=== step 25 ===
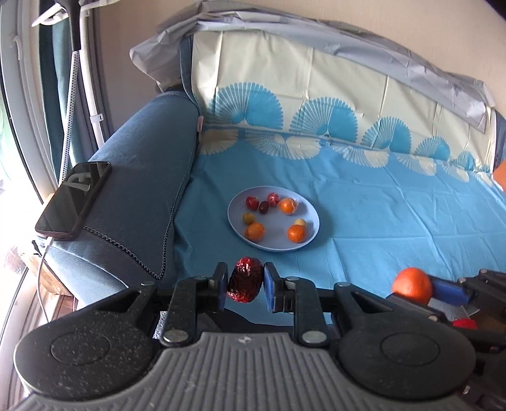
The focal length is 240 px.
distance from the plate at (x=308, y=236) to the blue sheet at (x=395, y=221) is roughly 28.3 cm
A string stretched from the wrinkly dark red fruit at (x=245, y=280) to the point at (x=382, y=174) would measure 77.1 cm.
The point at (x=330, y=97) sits 73.6 cm from the camera.
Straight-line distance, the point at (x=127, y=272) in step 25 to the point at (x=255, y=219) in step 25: 30.9 cm.
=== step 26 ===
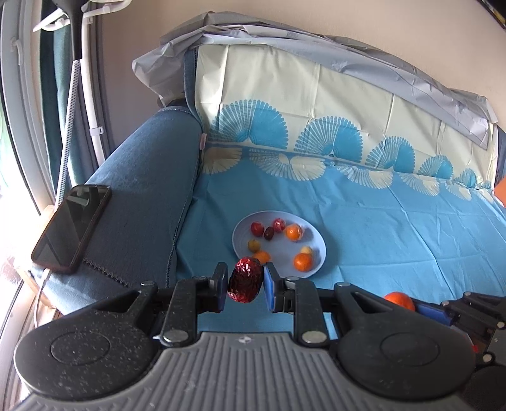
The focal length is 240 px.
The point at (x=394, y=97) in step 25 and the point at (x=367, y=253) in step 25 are 68.8 cm apart.
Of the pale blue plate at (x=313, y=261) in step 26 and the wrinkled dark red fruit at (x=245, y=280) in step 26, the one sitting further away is the pale blue plate.
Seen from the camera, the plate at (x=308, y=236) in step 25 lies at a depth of 48.0 cm.
